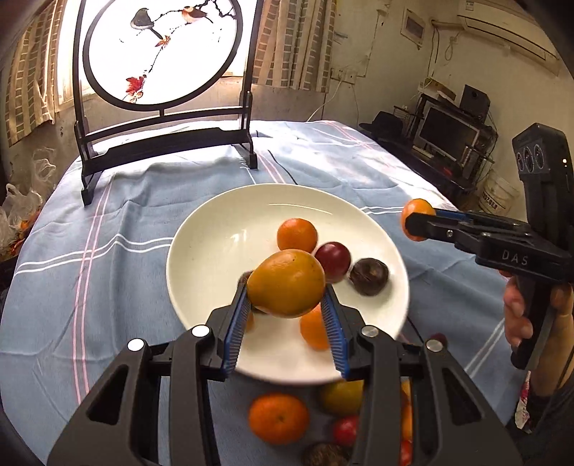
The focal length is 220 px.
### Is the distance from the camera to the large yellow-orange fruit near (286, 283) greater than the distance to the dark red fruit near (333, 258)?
No

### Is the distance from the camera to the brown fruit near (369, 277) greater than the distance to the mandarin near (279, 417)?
Yes

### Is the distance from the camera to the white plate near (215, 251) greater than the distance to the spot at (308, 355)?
Yes

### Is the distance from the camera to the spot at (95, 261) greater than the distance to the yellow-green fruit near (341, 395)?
Yes

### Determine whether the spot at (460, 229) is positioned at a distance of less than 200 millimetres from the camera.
Yes

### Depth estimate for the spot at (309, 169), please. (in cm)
44.5

